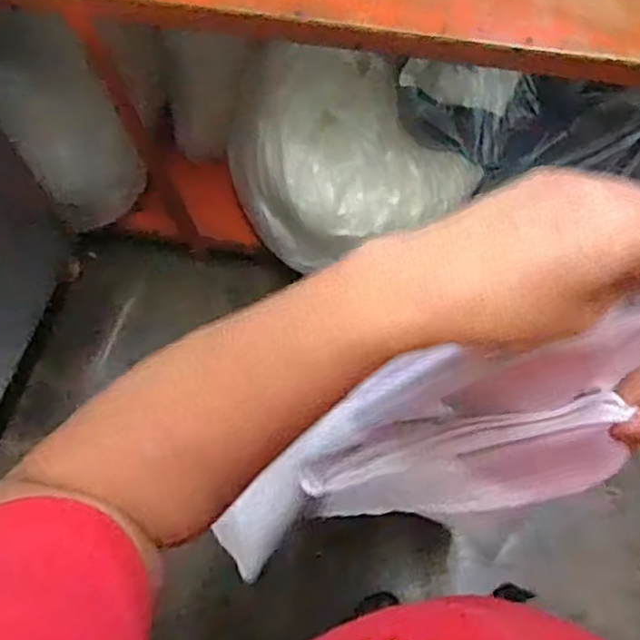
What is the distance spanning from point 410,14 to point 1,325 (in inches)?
42.36

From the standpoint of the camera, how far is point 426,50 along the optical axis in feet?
2.623

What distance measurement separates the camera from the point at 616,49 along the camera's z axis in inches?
29.60

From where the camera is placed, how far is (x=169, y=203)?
4.738 feet

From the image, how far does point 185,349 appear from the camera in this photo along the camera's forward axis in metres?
0.320

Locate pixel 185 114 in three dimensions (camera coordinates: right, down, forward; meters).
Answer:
(-0.282, -0.456, 1.419)

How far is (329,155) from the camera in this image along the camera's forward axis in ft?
3.762

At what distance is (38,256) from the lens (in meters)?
1.477

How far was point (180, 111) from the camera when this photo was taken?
1.416 metres

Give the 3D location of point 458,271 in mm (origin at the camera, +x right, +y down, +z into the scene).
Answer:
(57, -21, 258)

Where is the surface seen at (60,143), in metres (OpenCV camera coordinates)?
(-0.531, -0.383, 1.410)

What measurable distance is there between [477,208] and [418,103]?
3.060 feet

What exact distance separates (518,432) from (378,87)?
34.01 inches

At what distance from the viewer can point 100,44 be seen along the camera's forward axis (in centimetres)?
130.0

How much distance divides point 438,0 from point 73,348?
114.2cm

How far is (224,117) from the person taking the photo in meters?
1.358

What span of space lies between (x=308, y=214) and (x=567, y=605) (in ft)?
2.929
